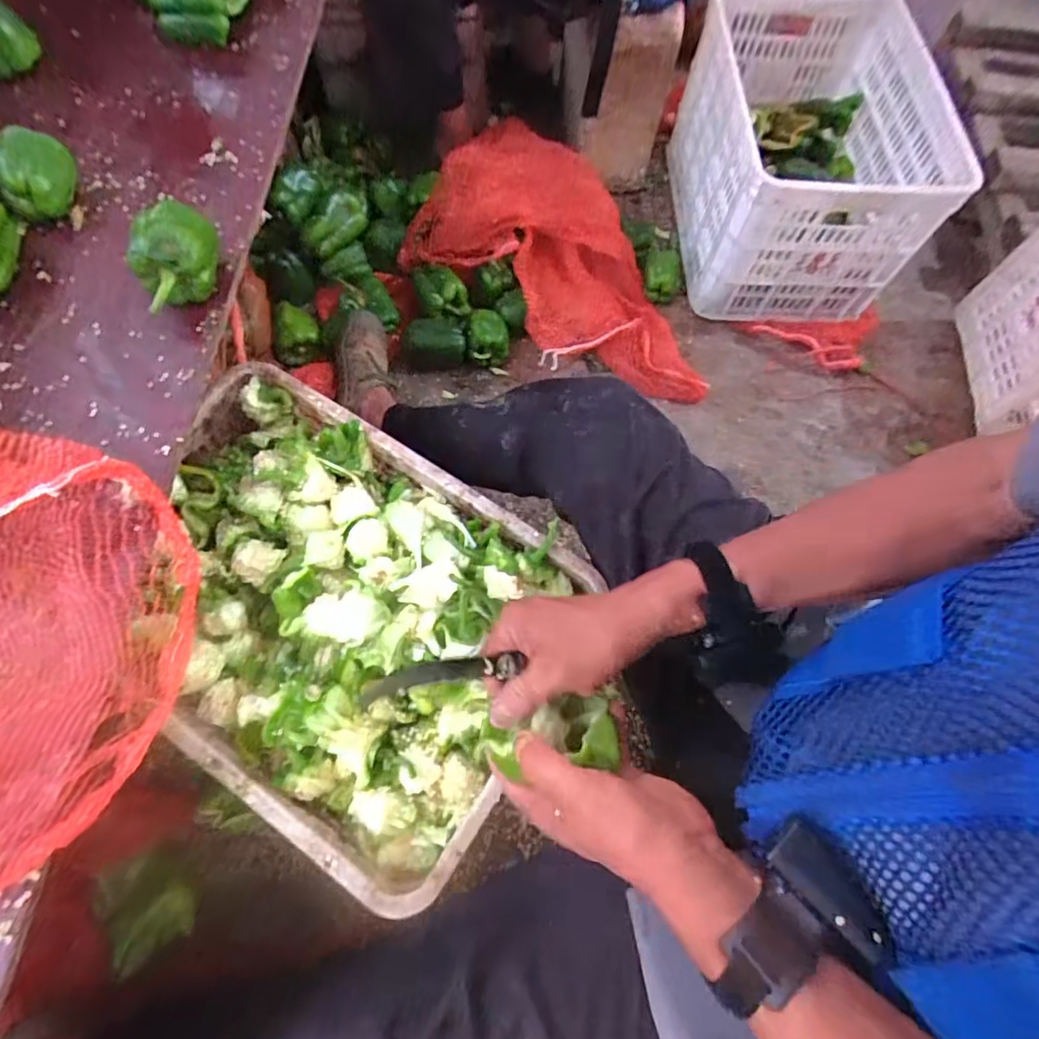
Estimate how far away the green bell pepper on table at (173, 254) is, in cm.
56.3
